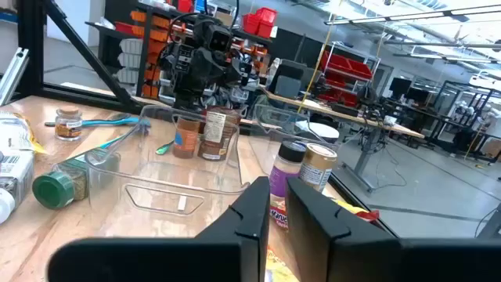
The black lid lies roughly 12 inches from the fingertips.
The left/right displacement of the white label at pixel [216, 117] relative to the tool tip is 3 inches left.
From the hand's current position, the gold-lidded jar at pixel [321, 157] is to the right.
Depth-wise, along the approach, the gold-lidded jar at pixel [321, 157] lies in front of the fingers by 12 inches.
